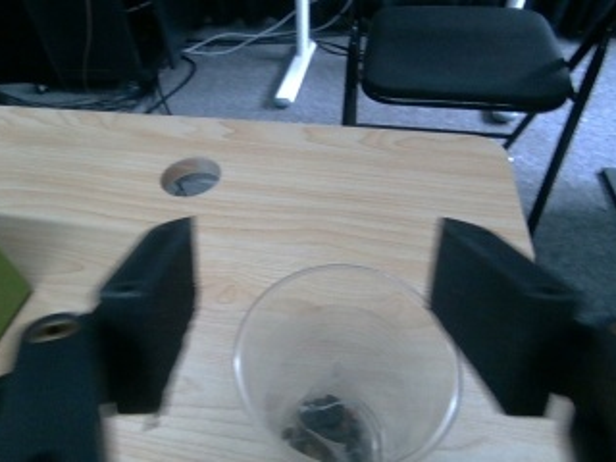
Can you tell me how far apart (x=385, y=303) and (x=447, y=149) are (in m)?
0.234

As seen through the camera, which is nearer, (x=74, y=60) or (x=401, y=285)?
(x=401, y=285)

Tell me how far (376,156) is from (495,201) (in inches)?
3.76

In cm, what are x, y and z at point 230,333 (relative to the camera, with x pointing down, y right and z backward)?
(6.0, -4.6, -24.0)

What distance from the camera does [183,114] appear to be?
1.510 meters

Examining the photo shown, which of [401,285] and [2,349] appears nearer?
[401,285]

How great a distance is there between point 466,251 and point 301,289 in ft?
0.257

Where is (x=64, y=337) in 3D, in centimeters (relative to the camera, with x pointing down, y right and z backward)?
(1.6, -3.7, -6.1)

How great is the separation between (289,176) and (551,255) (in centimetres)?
94.3

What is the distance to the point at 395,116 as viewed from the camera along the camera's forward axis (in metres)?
1.435

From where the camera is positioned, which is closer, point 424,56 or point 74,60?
point 424,56

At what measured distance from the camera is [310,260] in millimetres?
276

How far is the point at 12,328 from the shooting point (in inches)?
9.49

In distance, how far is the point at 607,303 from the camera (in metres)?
0.965

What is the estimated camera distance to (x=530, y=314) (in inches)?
2.74

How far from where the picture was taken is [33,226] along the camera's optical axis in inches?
11.79

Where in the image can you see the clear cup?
[347,362]

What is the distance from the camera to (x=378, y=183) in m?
0.326
